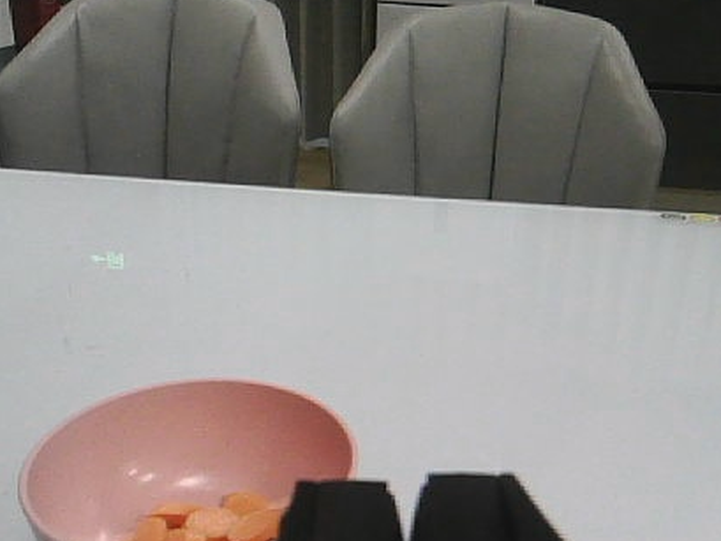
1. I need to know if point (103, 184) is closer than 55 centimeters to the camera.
Nope
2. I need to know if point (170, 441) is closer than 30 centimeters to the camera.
Nope
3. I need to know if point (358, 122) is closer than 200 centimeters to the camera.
Yep
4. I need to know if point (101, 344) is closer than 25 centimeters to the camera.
Nope
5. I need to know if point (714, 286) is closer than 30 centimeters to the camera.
Nope
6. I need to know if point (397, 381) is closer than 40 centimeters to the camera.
Nope
